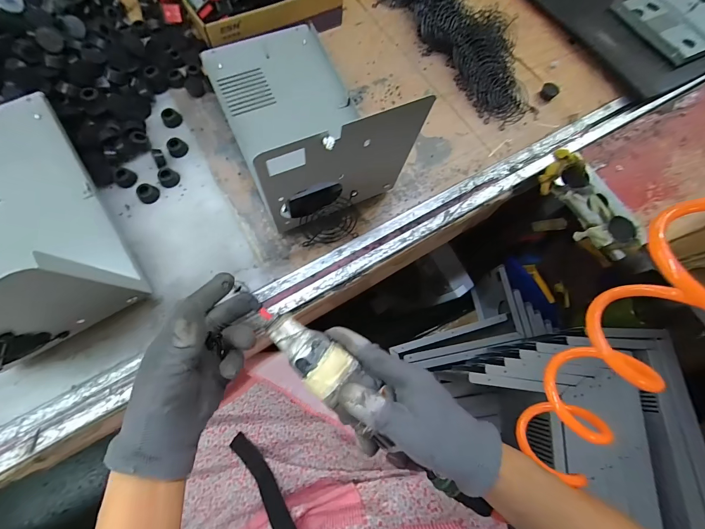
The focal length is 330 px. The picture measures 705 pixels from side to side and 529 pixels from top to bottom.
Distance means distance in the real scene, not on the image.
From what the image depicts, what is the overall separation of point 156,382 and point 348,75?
0.449 metres

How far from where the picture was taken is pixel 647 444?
0.464m

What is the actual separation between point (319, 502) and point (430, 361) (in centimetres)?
34.0

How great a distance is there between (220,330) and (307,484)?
0.733 ft

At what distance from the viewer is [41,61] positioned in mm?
383

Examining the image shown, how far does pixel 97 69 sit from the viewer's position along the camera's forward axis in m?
0.401

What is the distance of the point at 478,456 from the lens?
0.753 ft

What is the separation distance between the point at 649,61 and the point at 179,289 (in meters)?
0.727

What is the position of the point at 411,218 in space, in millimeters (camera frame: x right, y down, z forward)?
(73, -57, 402)

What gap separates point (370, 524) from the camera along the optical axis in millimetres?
330

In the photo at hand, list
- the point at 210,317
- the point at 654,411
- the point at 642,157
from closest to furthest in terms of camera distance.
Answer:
1. the point at 210,317
2. the point at 642,157
3. the point at 654,411

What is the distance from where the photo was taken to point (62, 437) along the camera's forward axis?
1.041 ft

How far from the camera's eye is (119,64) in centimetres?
41.3

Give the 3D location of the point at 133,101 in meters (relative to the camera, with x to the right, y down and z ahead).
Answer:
(-0.283, -0.211, 0.420)

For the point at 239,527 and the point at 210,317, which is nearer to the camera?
the point at 210,317

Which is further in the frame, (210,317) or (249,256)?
(249,256)

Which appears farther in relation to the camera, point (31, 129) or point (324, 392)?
point (31, 129)

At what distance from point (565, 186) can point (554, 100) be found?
139mm

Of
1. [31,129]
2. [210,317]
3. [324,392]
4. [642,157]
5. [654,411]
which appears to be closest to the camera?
[324,392]

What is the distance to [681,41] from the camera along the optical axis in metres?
0.480

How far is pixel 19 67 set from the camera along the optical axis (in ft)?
1.212

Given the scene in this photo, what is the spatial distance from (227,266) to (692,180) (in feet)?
1.954

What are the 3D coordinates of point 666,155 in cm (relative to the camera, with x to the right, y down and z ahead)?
(41.9, -14.5, 43.3)
